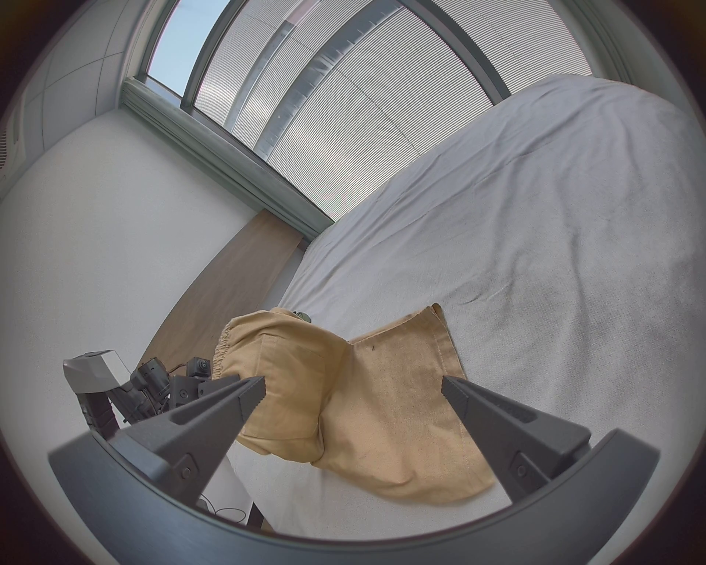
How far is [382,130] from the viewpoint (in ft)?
3.060

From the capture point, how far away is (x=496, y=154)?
375 millimetres

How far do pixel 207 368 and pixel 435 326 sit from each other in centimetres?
34.3

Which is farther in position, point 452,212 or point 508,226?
point 452,212

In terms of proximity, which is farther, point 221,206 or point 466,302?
point 221,206

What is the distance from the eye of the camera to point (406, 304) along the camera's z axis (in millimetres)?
342

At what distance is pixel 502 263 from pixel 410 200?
0.450m

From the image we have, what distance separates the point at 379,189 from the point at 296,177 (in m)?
0.646

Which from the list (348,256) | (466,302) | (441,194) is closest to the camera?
(466,302)

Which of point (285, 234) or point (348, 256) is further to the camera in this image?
point (285, 234)

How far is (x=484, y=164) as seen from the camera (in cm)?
39.3

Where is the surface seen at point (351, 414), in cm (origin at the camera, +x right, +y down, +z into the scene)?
(-0.1, 21.9, 28.1)

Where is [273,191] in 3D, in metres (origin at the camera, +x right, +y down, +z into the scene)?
(-0.557, -0.638, 1.205)

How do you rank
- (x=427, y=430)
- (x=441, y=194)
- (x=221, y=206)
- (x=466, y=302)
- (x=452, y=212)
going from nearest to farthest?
(x=427, y=430) < (x=466, y=302) < (x=452, y=212) < (x=441, y=194) < (x=221, y=206)

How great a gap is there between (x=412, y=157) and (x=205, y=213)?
1.416 m

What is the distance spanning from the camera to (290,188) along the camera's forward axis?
4.060 ft

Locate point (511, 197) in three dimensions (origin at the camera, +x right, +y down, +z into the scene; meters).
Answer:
(0.297, -0.159, 0.273)

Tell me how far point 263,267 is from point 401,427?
3.930ft

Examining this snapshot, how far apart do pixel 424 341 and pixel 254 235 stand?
1304mm

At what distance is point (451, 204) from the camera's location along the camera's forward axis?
41.1 centimetres

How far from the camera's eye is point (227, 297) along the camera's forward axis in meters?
0.957

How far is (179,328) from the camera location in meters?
0.731

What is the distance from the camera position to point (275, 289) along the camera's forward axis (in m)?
1.186
